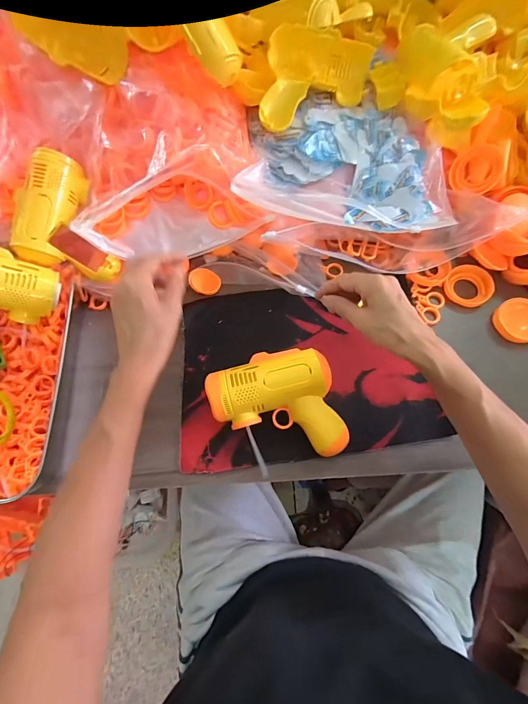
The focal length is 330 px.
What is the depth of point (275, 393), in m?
0.349
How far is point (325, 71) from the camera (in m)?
0.382
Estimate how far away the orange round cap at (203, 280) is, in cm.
47.1
